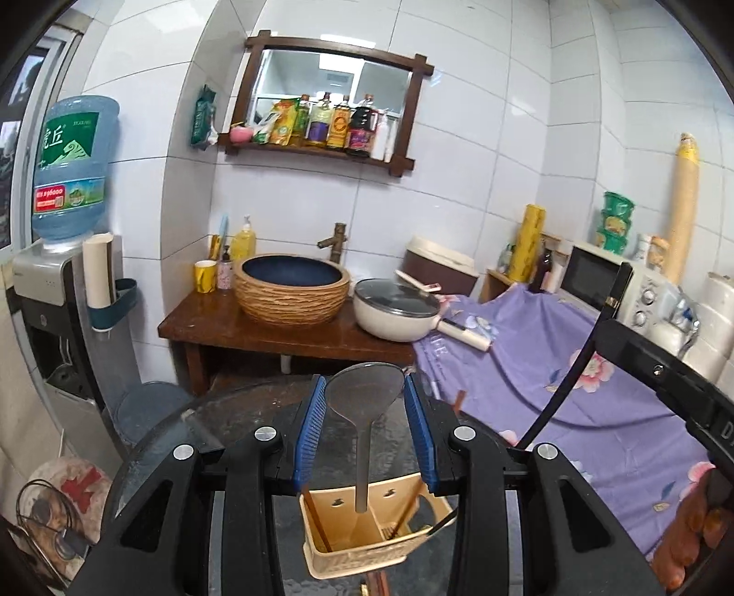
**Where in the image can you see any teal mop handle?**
no teal mop handle in this image

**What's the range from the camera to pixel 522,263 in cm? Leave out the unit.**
108.9

